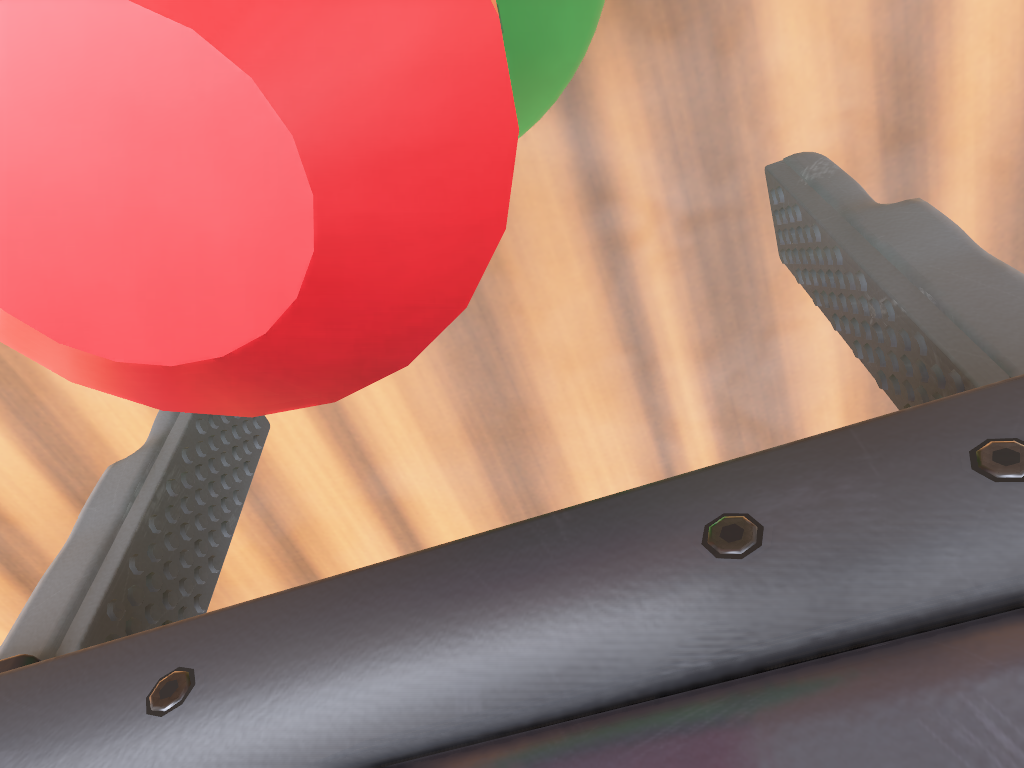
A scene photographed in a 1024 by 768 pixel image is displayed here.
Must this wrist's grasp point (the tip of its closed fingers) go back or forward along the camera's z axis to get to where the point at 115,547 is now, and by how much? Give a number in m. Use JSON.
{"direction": "back", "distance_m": 0.041}

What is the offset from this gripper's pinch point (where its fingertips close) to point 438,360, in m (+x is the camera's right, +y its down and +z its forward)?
(-0.021, 0.008, 0.104)

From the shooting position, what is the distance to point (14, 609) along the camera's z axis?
1.041 feet

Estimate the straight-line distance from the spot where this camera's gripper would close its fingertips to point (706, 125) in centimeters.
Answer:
10.4

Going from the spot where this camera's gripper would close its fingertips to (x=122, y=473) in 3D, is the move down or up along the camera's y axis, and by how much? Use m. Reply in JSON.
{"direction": "down", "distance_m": 0.031}

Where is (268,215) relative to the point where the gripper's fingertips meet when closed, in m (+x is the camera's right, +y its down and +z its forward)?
(-0.007, 0.009, -0.123)

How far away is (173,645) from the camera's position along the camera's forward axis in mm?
73

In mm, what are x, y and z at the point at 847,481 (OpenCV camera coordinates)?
(27, 8, 61)

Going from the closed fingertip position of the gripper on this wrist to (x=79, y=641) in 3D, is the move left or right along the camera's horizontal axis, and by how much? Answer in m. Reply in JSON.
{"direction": "left", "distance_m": 0.053}

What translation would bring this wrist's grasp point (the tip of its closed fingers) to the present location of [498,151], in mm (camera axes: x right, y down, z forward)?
(3, 4, -117)

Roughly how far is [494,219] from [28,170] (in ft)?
0.069

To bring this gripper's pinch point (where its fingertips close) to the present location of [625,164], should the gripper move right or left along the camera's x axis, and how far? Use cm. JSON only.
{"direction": "right", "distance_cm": 3.6}

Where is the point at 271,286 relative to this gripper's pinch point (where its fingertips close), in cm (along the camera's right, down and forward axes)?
(-0.7, 1.1, -12.1)

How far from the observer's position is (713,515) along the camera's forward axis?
63 mm

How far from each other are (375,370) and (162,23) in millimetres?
22

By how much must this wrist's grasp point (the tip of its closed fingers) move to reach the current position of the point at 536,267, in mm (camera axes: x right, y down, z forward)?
(11, -21, 86)

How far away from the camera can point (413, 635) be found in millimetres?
64

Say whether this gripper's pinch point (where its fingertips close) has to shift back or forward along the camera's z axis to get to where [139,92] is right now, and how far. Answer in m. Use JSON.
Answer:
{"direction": "back", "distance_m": 0.126}

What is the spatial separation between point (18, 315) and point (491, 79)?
0.95 inches

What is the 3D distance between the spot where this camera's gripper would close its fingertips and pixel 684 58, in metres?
0.103
